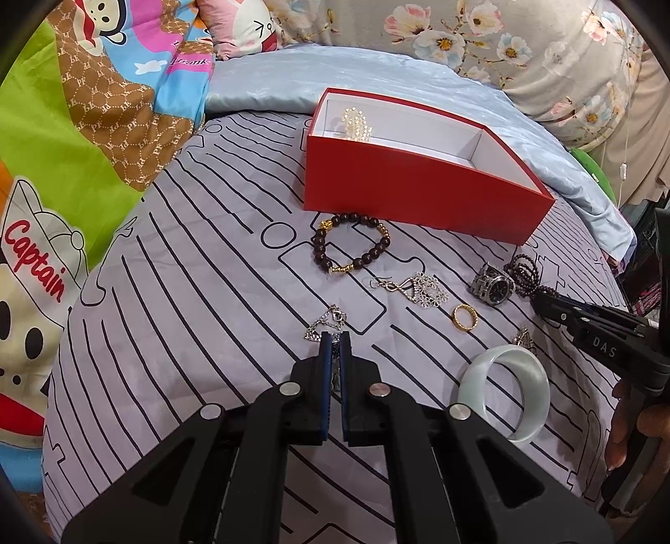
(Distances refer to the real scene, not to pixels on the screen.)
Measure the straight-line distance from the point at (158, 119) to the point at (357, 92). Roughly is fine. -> 304 mm
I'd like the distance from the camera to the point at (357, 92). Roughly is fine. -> 270 mm
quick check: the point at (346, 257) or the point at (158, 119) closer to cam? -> the point at (346, 257)
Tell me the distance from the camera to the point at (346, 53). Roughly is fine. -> 706 mm
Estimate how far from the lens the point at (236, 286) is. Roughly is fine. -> 155 mm
